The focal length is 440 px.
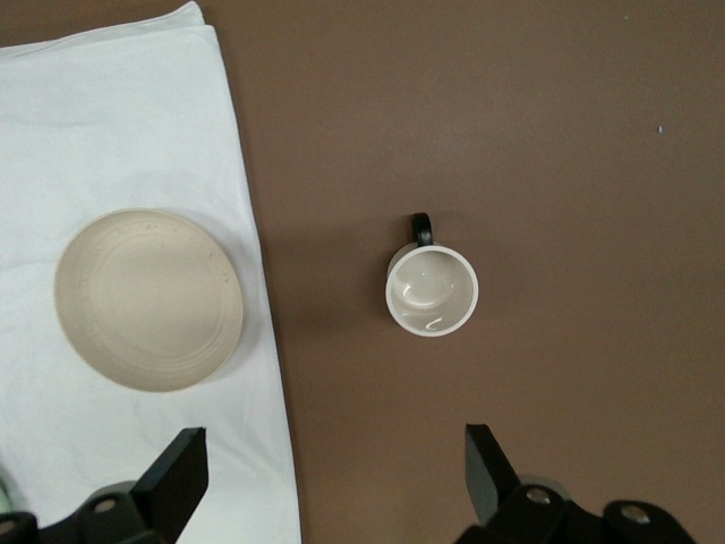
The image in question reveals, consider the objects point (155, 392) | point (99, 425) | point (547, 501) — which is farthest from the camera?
point (99, 425)

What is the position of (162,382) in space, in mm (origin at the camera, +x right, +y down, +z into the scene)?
(-252, 135, 543)

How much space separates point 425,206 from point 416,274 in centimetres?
8.2

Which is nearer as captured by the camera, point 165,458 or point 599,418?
point 165,458

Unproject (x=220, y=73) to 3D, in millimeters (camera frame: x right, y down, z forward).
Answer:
(-161, -224, 485)

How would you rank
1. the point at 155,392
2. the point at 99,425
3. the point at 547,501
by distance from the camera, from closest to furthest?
the point at 547,501 → the point at 155,392 → the point at 99,425

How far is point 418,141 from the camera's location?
503 millimetres

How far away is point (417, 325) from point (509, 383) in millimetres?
160

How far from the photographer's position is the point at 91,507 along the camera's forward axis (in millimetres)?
102

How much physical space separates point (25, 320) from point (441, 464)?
56.8 cm

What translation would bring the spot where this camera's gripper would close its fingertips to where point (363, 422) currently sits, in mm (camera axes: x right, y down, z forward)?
(8, 135, 411)

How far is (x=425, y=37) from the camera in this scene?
0.481m

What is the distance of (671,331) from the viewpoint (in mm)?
543

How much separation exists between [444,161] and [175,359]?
1.339 ft

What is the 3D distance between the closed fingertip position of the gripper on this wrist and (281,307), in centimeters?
39.3

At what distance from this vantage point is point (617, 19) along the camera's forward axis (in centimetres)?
47.4

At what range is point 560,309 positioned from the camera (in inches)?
21.28

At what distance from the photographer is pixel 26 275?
1.762 ft

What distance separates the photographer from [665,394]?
56.1 centimetres

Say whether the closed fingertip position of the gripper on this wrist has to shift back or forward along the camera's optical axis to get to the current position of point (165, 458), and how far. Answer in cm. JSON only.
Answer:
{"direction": "back", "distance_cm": 3.7}

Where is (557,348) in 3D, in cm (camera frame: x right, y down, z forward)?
(24.3, 9.4, 55.1)

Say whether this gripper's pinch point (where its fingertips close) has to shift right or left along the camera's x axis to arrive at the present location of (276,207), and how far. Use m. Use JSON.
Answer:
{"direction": "left", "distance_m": 0.094}

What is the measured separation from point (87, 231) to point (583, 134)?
58.3cm

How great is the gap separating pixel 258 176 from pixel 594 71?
0.397m

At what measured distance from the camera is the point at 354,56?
485mm

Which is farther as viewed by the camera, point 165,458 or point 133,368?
point 133,368

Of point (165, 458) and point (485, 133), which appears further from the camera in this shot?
point (485, 133)
